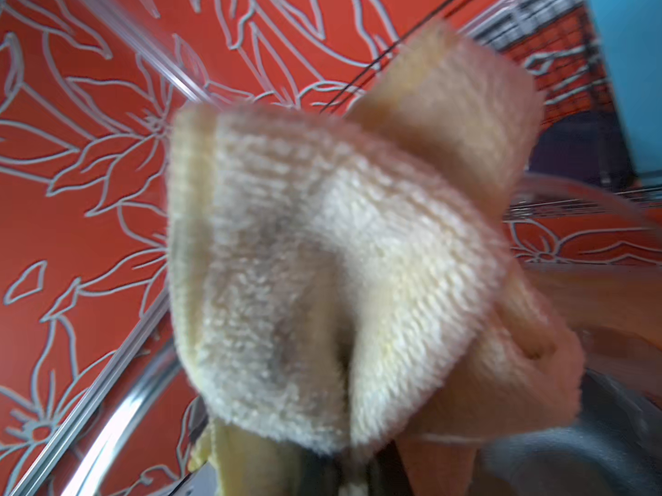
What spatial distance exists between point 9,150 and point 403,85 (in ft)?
2.687

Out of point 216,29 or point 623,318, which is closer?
point 623,318

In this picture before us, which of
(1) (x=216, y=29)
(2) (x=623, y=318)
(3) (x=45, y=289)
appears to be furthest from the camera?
(3) (x=45, y=289)

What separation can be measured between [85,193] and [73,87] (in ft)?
0.645

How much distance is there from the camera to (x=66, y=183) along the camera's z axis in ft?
2.113

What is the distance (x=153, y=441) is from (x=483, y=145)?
877 mm

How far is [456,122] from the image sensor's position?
2.43 inches

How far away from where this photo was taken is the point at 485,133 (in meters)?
0.061

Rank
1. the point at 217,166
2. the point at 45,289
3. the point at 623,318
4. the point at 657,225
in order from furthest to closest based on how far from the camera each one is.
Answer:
1. the point at 45,289
2. the point at 623,318
3. the point at 657,225
4. the point at 217,166

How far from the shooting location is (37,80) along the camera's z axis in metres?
0.627

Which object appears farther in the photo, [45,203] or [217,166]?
[45,203]

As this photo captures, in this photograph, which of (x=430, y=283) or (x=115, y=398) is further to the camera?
(x=115, y=398)

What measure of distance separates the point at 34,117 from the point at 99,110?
0.335 ft

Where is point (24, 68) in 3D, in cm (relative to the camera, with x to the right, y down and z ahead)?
(-56.9, -31.2, 61.7)

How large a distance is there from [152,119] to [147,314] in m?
0.403

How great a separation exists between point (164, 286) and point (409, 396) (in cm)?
76.1

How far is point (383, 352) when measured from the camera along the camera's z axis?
68mm

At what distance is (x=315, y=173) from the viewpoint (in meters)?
0.056

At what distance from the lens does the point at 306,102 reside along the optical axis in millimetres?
566

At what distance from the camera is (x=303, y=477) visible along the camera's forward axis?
68 mm

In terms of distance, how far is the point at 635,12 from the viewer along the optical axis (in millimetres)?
130

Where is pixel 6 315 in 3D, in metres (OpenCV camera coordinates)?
(-0.580, 0.114, 0.600)

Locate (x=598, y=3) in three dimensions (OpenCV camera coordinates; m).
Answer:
(0.127, -0.108, 0.136)
